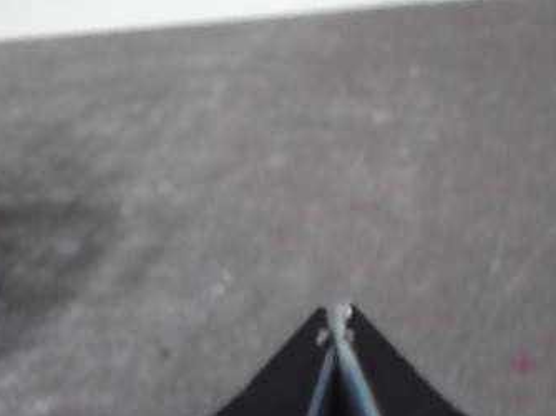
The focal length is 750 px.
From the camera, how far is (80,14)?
0.851 metres

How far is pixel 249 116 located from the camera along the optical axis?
1.859 ft

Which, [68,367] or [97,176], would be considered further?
[97,176]

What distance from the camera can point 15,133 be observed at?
2.041 feet

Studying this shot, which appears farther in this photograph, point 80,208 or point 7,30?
point 7,30

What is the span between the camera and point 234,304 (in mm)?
371

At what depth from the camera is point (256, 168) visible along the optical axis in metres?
0.493

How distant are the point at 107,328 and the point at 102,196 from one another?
0.473ft

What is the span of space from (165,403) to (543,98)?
329mm

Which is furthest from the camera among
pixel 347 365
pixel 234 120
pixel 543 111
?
pixel 234 120

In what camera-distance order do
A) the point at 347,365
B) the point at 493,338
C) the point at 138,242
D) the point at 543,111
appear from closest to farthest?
the point at 347,365
the point at 493,338
the point at 138,242
the point at 543,111

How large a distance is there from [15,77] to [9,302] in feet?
1.339

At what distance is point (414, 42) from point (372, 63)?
0.054 meters

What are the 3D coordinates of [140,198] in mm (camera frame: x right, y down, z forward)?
(-87, -7, 486)

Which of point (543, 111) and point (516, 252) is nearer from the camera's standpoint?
point (516, 252)

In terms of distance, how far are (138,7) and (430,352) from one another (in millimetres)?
626

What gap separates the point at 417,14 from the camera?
70.7cm

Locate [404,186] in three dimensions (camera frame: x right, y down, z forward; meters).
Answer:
(0.074, -0.013, 0.434)

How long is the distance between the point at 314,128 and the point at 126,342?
0.737 ft

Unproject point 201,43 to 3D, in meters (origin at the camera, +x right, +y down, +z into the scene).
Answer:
(-0.076, -0.164, 0.747)

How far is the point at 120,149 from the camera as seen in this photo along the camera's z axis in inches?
21.95

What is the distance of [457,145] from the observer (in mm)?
466

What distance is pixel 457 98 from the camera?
526 millimetres
